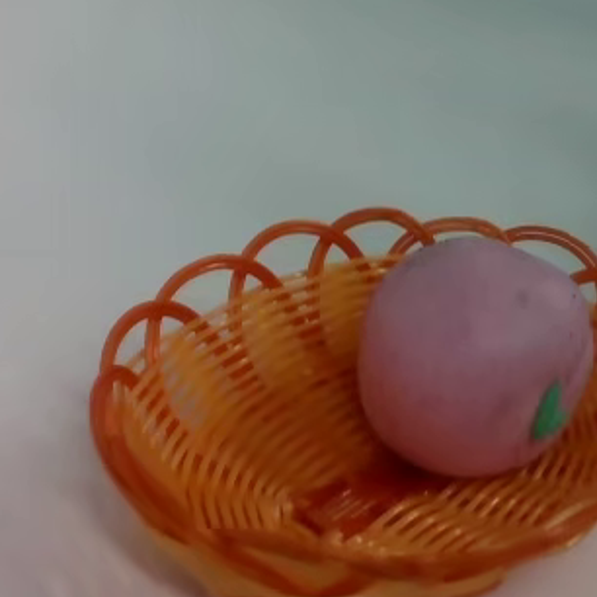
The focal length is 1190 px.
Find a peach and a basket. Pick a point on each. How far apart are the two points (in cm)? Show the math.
Peach: at (473, 354), depth: about 27.7 cm
Basket: at (219, 496), depth: about 27.3 cm
Difference across the image: about 6.7 cm
Depth difference = 27.7 - 27.3 = 0.4 cm
Distance = sqrt(difference across the image^2 + depth difference^2) = sqrt(6.7^2 + 0.4^2) = 6.7 cm
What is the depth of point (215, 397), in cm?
29.2
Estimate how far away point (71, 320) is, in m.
0.333
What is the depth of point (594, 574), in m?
0.288
